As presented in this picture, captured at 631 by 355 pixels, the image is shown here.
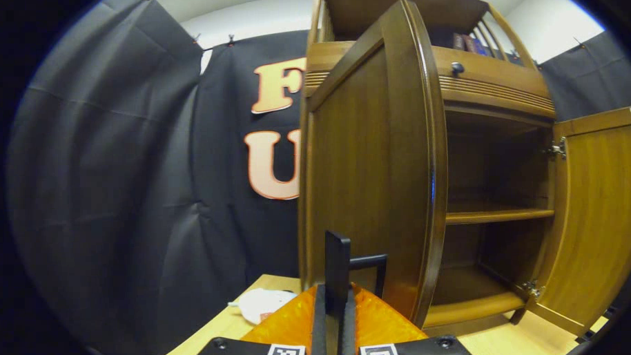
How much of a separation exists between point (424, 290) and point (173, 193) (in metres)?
0.916

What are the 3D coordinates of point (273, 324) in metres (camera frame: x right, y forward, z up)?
(-0.022, 0.080, -0.078)

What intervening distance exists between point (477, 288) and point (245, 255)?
98.8cm

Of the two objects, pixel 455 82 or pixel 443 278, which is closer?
pixel 455 82

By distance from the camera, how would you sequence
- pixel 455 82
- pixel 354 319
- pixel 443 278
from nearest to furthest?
pixel 354 319
pixel 455 82
pixel 443 278

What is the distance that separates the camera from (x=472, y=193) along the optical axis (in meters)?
0.612

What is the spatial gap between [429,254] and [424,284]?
2.5 centimetres

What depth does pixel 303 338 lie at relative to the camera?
0.227 ft

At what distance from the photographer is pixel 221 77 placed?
95.4 cm

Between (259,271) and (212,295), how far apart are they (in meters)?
0.286

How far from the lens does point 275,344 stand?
63mm

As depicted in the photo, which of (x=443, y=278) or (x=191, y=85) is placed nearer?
(x=443, y=278)

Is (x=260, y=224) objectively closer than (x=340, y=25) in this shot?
No

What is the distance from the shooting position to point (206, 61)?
962mm

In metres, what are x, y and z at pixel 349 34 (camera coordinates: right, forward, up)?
(0.122, 0.711, 0.662)

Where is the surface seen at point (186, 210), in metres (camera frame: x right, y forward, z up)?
(-0.544, 0.806, -0.148)

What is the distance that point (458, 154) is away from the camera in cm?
61.4

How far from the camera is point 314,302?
0.341ft

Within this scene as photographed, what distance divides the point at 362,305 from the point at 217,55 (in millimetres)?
1348

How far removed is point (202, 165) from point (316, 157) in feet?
2.449

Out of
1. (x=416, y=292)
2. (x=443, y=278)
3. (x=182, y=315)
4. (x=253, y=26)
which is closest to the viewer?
(x=416, y=292)

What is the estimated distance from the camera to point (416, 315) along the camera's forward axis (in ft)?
0.384

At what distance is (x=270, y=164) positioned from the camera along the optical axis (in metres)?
0.898
